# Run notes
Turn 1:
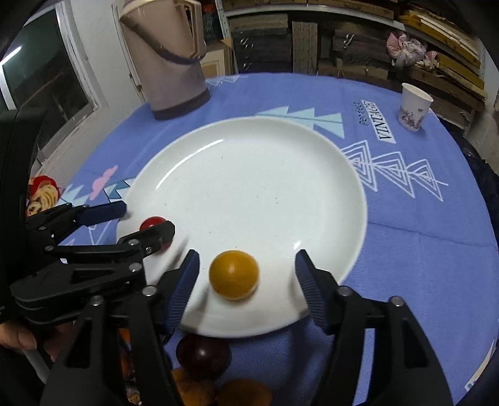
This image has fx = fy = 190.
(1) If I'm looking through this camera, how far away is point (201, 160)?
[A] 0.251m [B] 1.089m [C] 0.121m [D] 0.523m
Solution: [A] 0.251m
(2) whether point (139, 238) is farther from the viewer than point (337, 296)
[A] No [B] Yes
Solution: [B] Yes
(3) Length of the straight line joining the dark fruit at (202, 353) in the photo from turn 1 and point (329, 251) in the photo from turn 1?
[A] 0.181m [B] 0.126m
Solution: [B] 0.126m
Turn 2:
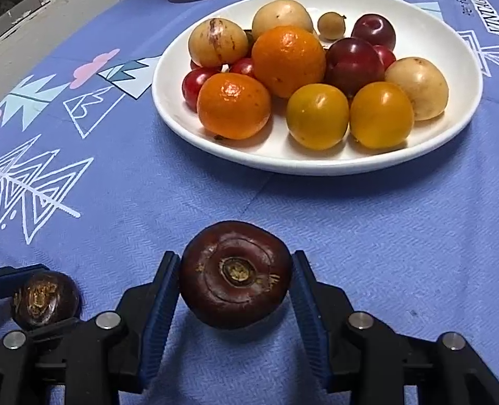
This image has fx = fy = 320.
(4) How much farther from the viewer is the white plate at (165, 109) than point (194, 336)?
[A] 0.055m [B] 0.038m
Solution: [A] 0.055m
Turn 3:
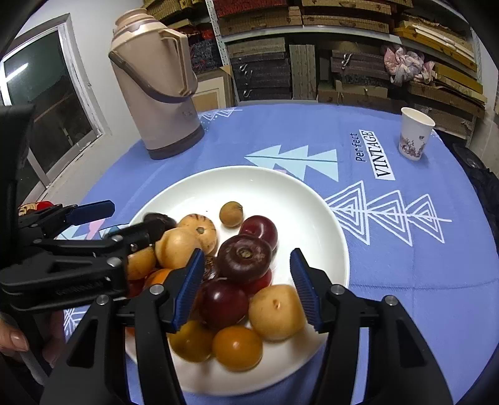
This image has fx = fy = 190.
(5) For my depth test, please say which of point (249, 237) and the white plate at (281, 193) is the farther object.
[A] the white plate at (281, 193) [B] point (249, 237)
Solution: [A] the white plate at (281, 193)
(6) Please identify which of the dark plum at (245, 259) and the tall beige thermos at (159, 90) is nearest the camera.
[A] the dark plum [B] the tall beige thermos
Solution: [A] the dark plum
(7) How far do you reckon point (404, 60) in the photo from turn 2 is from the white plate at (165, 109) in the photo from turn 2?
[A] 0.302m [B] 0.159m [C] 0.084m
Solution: [B] 0.159m
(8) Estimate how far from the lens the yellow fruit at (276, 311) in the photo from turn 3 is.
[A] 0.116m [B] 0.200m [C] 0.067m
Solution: [A] 0.116m
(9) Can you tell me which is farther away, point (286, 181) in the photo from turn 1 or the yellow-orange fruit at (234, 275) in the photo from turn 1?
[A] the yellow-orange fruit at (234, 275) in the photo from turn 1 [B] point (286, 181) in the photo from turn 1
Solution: [B] point (286, 181) in the photo from turn 1
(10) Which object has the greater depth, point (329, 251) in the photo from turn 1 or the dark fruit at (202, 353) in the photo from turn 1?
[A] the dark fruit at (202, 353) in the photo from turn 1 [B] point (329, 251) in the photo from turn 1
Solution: [B] point (329, 251) in the photo from turn 1
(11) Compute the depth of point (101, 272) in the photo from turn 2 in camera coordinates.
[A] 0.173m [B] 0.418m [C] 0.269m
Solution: [A] 0.173m
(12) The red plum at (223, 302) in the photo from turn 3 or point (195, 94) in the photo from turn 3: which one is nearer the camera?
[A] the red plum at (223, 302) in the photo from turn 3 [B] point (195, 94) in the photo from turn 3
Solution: [A] the red plum at (223, 302) in the photo from turn 3
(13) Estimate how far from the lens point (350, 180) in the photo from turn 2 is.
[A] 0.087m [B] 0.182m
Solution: [B] 0.182m
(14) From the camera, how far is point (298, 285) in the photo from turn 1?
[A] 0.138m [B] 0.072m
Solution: [A] 0.138m
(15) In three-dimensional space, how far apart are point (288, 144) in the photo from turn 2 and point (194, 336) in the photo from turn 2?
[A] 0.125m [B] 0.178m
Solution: [A] 0.125m
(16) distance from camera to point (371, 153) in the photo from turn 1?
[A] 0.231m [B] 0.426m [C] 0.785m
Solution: [A] 0.231m
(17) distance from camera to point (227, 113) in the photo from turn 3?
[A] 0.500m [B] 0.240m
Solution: [A] 0.500m
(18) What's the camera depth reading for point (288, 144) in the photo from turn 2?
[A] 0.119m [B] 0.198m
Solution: [B] 0.198m
